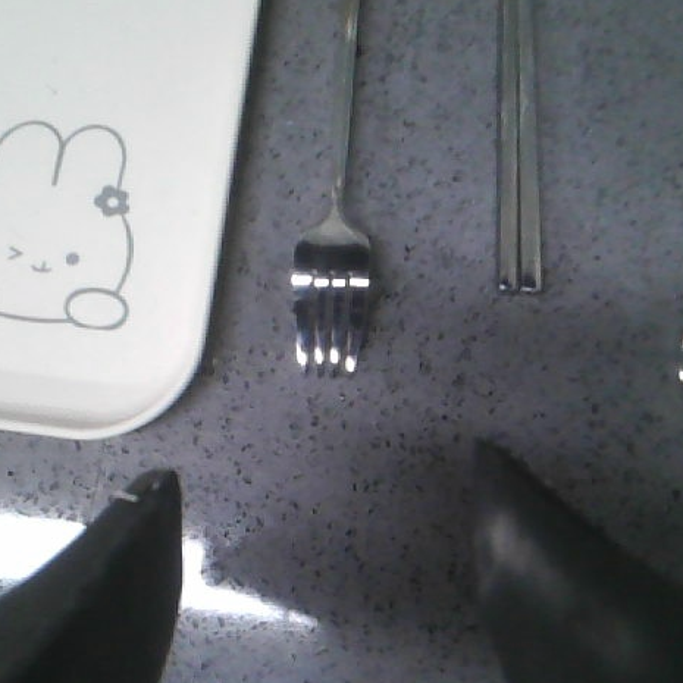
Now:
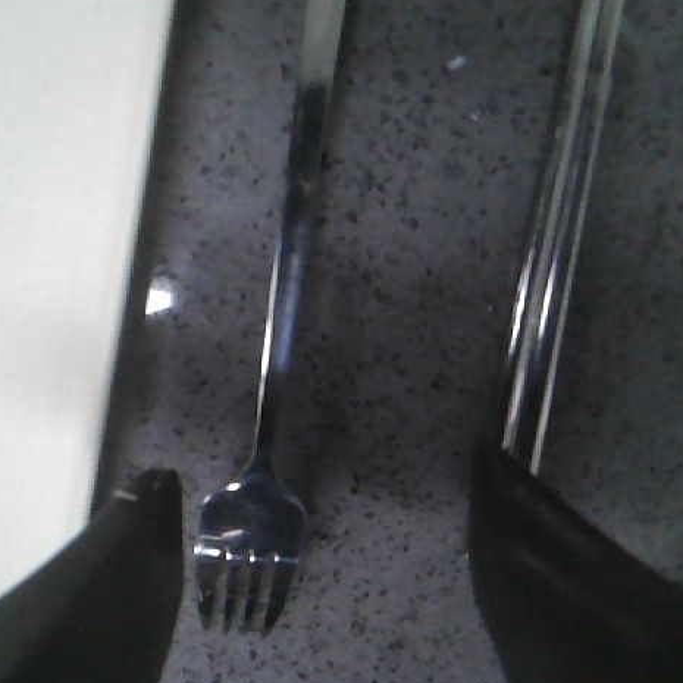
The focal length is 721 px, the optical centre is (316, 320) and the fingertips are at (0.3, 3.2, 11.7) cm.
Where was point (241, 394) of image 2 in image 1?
[318, 197]
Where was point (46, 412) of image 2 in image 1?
[186, 212]
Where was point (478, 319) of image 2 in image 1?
[477, 132]
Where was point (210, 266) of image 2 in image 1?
[292, 116]
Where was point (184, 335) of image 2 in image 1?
[277, 161]
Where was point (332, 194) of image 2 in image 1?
[367, 67]
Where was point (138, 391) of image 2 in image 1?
[247, 201]
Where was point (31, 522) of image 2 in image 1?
[175, 291]
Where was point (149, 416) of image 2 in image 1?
[255, 216]
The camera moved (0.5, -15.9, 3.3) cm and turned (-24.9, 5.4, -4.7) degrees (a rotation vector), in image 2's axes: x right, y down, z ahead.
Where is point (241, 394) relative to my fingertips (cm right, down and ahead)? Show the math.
Match in image 1: (318, 197)
Lens distortion: small
Without the rotation = (318, 197) rotated by (24.9, -5.4, 4.7) degrees = (269, -181)
Shift in y = -181 - 394 = -575 px
Pixels from centre = -181 - 320 = -501 px
Depth = (focal length * move down - pixels from centre * move ahead) / shift = (721 * (-15.9) - (-501) * 3.3) / (-575) = (-11463.9 - (-1653.3)) / (-575) = -9810.6 / (-575) = 17.1 cm
Right of the camera = (x - centre x) * depth / focal length = (241 - 316) * 17.1 / 721 = -1.8 cm
Down from the camera = (y - centre y) * depth / focal length = (394 - 320) * 17.1 / 721 = 1.8 cm
Offset = (right, down, depth) - fingertips = (-1.8, 1.8, 17.1) - (0.3, 3.2, 11.7) = (-2.1, -1.4, 5.4) cm
Between the fingers? no
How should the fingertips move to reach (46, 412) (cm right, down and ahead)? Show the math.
Match in image 1: (186, 212)
Lens distortion: small
Without the rotation = (186, 212) rotated by (24.9, -5.4, 4.7) degrees = (107, -180)
Shift in y = -180 - 412 = -592 px
Pixels from centre = -180 - 320 = -500 px
Depth = (focal length * move down - pixels from centre * move ahead) / shift = (721 * (-15.9) - (-500) * 3.3) / (-592) = (-11463.9 - (-1650)) / (-592) = -9813.9 / (-592) = 16.6 cm
Right of the camera = (x - centre x) * depth / focal length = (46 - 316) * 16.6 / 721 = -6.2 cm
Down from the camera = (y - centre y) * depth / focal length = (412 - 320) * 16.6 / 721 = 2.1 cm
Offset = (right, down, depth) - fingertips = (-6.2, 2.1, 16.6) - (0.3, 3.2, 11.7) = (-6.5, -1.1, 4.9) cm
Between the fingers? no
